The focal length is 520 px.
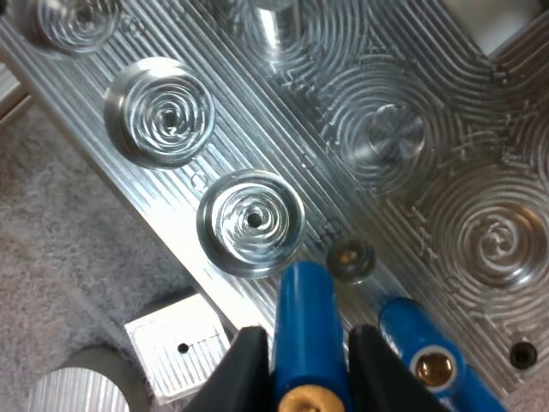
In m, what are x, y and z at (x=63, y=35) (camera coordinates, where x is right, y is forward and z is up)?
(-0.080, 0.193, 0.065)

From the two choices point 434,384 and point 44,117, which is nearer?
point 434,384

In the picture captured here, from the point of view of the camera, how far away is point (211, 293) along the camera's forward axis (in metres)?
0.196

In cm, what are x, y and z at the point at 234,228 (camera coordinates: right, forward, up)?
(-1.8, 19.7, -0.6)

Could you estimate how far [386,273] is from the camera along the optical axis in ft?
0.633

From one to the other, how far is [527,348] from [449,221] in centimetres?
5.5

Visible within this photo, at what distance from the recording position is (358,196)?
0.627ft

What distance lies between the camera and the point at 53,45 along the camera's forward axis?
0.632ft

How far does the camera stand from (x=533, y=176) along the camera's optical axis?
7.43 inches

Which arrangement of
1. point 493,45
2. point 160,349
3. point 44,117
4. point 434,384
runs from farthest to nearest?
point 44,117, point 160,349, point 493,45, point 434,384

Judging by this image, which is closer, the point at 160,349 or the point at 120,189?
the point at 120,189

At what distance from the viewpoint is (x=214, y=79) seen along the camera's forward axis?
0.624ft

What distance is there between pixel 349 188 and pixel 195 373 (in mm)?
107

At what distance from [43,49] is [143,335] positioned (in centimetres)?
12.1

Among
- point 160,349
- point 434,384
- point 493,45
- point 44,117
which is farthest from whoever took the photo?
point 44,117

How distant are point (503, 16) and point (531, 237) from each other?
0.081 meters

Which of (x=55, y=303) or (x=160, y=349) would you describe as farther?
(x=55, y=303)

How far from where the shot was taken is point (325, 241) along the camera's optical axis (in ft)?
0.633

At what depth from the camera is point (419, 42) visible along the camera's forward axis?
0.612ft

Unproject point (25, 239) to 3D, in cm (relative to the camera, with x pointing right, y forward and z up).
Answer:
(-12.3, 25.4, -1.2)

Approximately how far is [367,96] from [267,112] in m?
0.037

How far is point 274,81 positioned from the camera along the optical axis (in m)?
0.189

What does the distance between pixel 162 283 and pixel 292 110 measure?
4.50 inches
